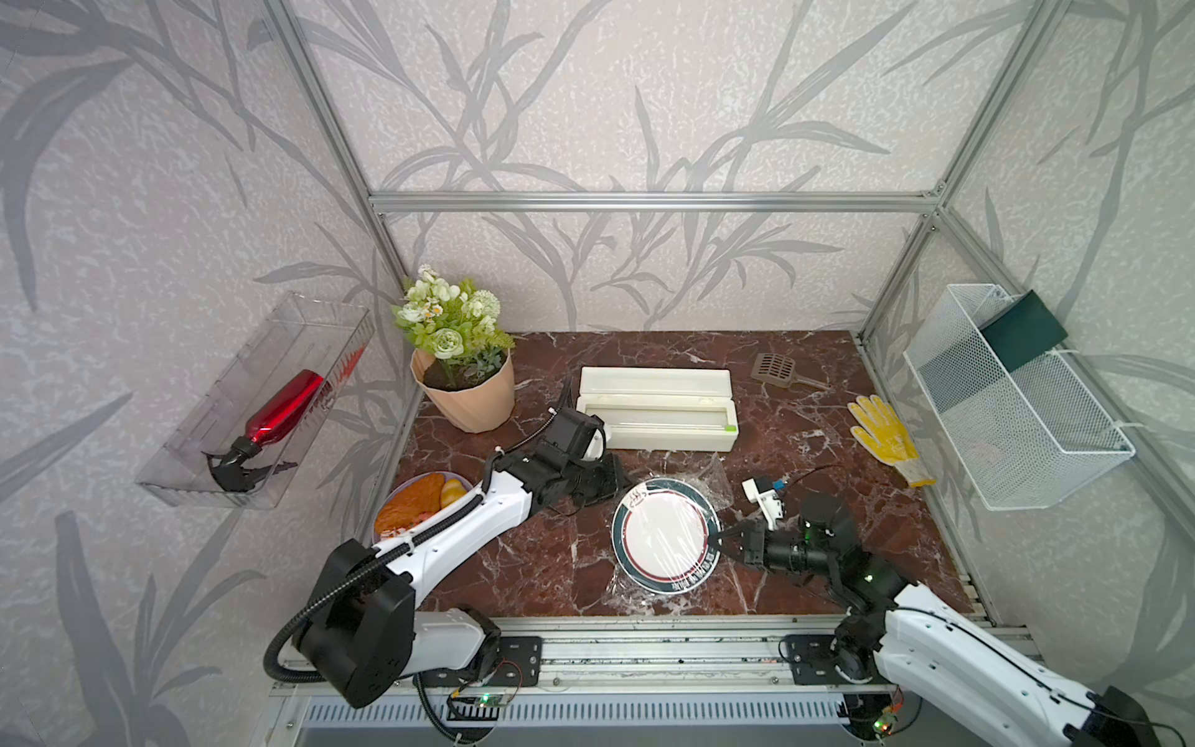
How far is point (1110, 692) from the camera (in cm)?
44.1
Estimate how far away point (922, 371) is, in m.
0.892
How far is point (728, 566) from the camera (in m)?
0.853
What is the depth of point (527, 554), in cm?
86.5
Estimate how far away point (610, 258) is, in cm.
109.6
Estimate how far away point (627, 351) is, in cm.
120.4
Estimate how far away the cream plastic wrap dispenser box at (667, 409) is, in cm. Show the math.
Endpoints: (595, 409), (739, 409)
Physical span: about 30.8 cm
Apparent span = 739 - 595 = 144 px
Focal length: about 460 px
Depth = focal length * physical span / apparent span = 460 * 30.8 / 144 = 98.4 cm
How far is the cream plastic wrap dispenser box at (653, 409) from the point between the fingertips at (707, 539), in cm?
30.4
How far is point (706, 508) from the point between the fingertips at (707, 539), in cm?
4.9
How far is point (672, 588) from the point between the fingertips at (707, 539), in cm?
9.6
